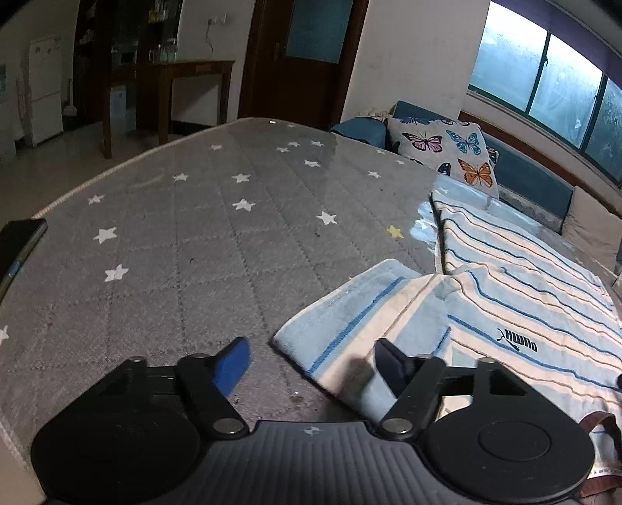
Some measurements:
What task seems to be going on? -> The gripper seems to be handling or folding a striped cloth.
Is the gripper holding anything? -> It doesn't appear to be holding anything, though its fingers are near the cloth.
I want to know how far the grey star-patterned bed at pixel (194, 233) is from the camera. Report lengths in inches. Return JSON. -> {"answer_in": 10.1}
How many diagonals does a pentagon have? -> Five
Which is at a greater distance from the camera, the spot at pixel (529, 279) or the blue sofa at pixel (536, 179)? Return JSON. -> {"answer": "blue sofa at pixel (536, 179)"}
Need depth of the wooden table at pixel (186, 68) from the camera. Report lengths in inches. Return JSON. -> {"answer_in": 56.5}
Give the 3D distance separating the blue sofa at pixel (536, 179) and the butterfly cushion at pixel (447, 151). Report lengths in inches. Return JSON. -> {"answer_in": 30.2}
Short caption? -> Gripper over a striped cloth on a starry quilt
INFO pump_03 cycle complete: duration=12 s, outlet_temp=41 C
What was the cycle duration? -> 12 s
